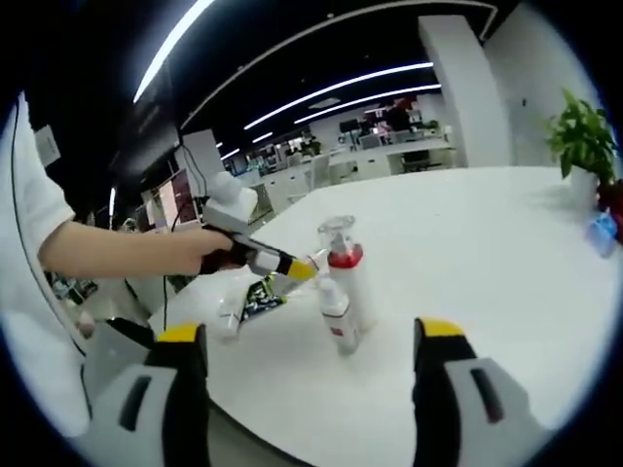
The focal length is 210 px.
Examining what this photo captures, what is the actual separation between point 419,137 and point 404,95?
2.548 m

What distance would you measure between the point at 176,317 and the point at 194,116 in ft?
14.680

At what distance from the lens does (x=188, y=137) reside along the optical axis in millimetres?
3920

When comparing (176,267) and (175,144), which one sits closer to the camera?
(176,267)

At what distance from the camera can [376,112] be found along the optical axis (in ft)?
13.664

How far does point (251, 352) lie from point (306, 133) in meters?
5.855

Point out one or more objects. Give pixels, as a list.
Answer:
- person [29, 224]

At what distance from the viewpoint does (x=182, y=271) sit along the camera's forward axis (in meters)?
0.226

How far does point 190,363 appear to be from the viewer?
0.060 metres

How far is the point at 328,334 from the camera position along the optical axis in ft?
0.928

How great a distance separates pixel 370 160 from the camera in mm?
2221

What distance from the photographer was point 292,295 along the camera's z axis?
401mm

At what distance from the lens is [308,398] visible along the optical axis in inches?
7.47

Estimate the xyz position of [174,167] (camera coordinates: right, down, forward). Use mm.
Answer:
(-605, -291, 737)

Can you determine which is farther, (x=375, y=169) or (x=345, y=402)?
(x=375, y=169)

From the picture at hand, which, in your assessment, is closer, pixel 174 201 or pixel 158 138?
pixel 158 138

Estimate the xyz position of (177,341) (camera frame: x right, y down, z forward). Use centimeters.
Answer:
(-6.4, 5.3, 7.3)

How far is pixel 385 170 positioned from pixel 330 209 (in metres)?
1.683
